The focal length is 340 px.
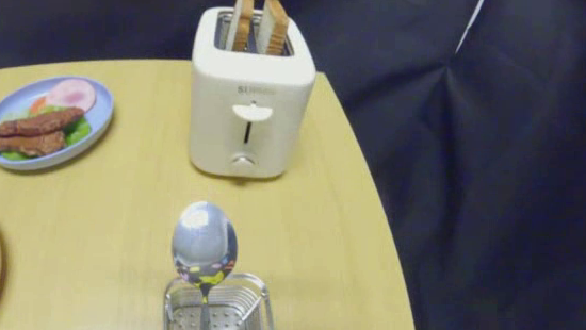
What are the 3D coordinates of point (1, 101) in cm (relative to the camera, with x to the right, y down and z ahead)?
(-44.1, -14.3, 38.8)

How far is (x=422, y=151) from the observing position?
0.919 m

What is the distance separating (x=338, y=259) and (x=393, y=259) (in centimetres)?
7.7

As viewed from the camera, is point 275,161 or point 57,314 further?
point 275,161

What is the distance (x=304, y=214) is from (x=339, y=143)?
17.5 cm

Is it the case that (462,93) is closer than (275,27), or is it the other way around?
(275,27)

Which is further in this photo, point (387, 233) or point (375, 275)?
point (387, 233)

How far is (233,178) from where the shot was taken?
0.432 meters

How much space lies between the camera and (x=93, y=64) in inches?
21.92

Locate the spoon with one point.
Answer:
(204, 245)

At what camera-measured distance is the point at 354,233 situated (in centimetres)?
41.1

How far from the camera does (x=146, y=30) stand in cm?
62.1

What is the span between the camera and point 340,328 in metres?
0.308

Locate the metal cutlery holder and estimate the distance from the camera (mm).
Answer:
(254, 329), 271 mm

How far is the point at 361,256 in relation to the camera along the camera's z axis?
387 mm

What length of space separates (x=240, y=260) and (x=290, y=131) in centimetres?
16.7

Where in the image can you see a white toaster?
(251, 106)

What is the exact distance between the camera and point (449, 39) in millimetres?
745

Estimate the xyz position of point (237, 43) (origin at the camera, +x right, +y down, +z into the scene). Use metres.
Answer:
(-0.056, -0.164, 0.372)

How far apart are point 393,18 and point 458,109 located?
0.286 meters
